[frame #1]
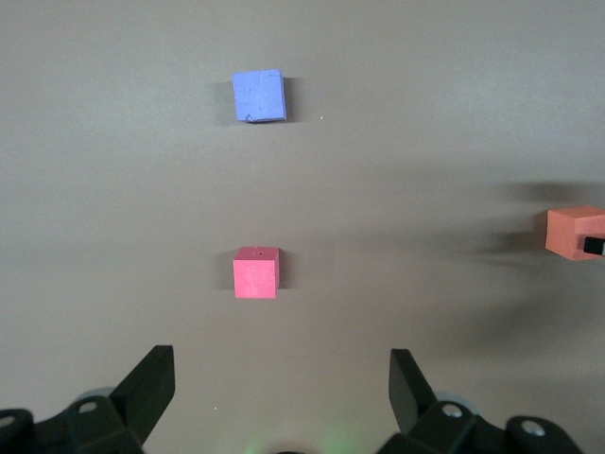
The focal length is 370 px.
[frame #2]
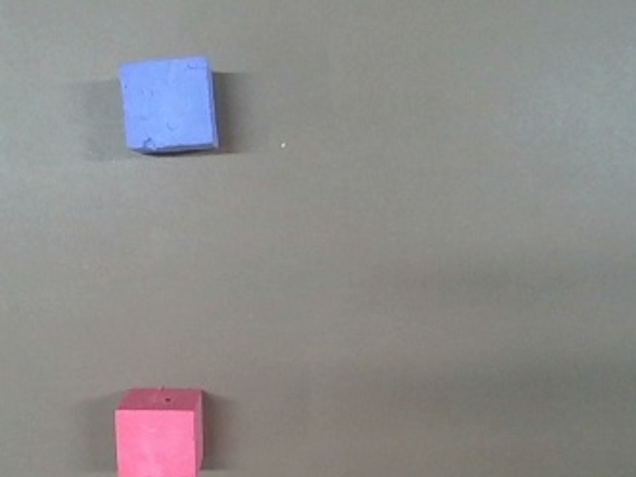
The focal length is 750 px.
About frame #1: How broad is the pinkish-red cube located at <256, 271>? 6.7 cm.
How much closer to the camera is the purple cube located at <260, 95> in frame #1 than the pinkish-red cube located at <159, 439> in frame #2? 9.5 cm.
